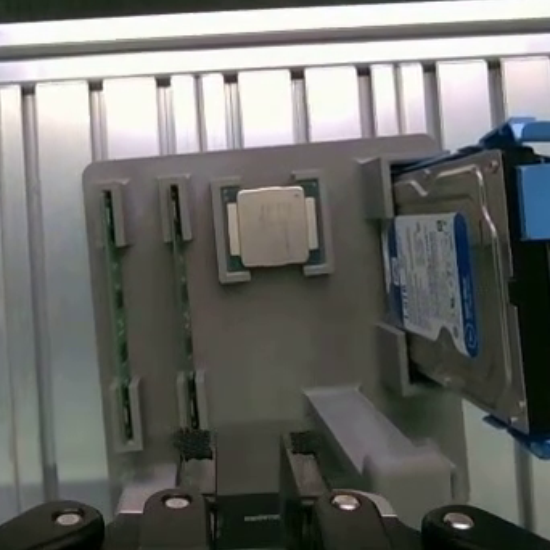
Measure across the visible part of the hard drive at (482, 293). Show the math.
Actual size ≈ 10.5 cm
Opposite edges: (475, 149), (489, 419)
Apparent size = √((489 - 475)² + (419 - 149)²) = 270 px
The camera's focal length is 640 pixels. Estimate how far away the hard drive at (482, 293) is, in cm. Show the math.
Distance from the camera = focal length · actual size / apparent size = 640 · 10.5 / 270 = 24.9 cm
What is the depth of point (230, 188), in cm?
35.5
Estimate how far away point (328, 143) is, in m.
0.370
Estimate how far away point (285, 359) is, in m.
0.363
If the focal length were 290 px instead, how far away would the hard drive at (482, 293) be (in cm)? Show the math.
Distance from the camera = focal length · actual size / apparent size = 290 · 10.5 / 270 = 11.3 cm
